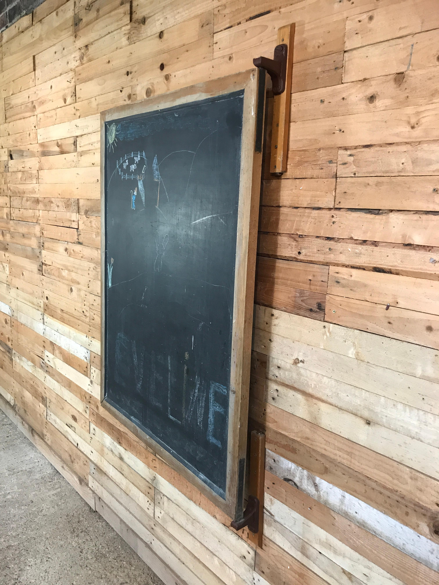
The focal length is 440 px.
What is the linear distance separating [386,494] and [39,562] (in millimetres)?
1981

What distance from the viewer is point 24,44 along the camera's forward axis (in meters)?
2.98

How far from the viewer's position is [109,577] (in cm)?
226

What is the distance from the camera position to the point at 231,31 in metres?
1.59

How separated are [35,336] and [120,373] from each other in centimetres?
136

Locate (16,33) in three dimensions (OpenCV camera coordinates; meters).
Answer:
(-1.40, -1.79, 3.07)

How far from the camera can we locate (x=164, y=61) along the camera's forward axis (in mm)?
1883

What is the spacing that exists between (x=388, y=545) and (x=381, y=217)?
0.95 metres

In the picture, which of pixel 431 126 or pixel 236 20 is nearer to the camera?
pixel 431 126

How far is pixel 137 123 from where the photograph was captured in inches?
75.0

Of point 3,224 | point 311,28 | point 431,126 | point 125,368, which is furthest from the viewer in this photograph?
point 3,224

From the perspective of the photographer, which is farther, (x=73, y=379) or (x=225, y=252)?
(x=73, y=379)

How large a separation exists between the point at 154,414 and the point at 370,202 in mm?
1289

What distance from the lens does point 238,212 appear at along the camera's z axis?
56.7 inches

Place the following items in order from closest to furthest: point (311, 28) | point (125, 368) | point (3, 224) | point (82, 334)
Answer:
point (311, 28) → point (125, 368) → point (82, 334) → point (3, 224)

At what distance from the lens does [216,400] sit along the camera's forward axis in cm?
163

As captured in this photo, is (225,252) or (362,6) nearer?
(362,6)

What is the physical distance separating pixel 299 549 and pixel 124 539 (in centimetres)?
137

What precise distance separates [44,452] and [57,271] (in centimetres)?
145

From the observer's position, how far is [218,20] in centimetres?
163

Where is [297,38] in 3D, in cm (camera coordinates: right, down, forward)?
(24, -79, 138)

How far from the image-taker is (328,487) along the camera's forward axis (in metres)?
1.43

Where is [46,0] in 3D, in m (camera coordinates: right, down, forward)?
(-1.05, -1.78, 2.71)
